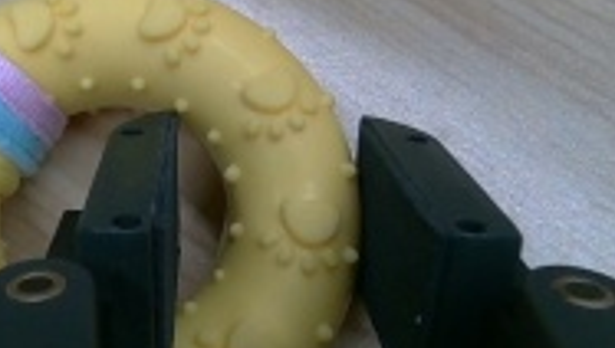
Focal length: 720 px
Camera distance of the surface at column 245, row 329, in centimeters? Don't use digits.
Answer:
Eight centimetres.
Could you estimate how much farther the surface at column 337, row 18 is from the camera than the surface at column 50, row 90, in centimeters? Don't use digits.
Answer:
Four centimetres.
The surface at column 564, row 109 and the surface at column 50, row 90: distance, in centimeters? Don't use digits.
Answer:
Eight centimetres.
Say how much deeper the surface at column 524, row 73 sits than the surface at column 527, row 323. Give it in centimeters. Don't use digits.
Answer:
Five centimetres.
